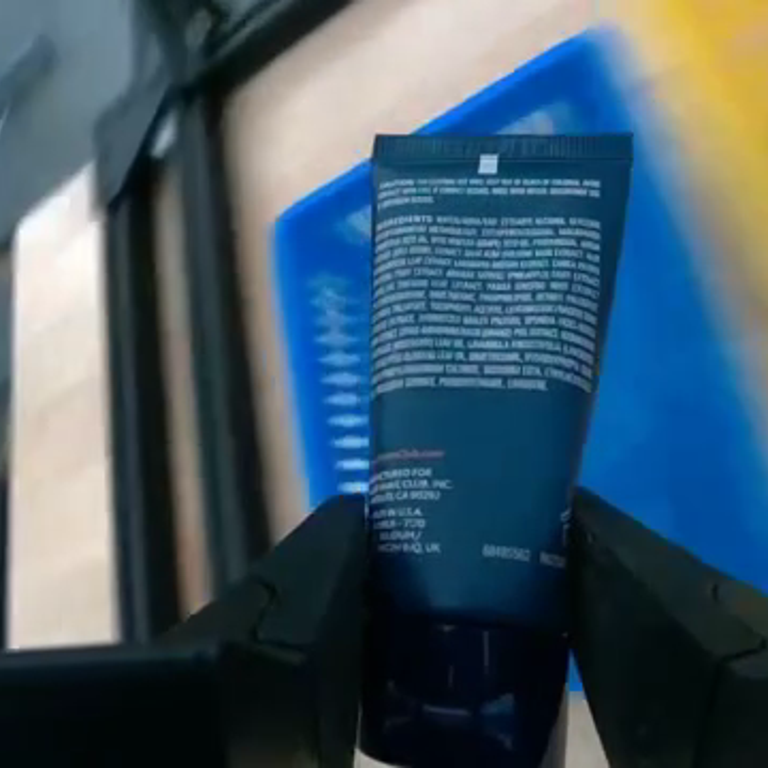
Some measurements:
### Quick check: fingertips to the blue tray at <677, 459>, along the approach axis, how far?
~3.6 inches

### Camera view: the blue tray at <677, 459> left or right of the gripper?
right

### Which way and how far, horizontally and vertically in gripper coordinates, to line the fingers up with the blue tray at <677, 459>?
2.9 inches to the right, 1.4 inches down

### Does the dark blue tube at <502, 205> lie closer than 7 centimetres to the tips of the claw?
yes

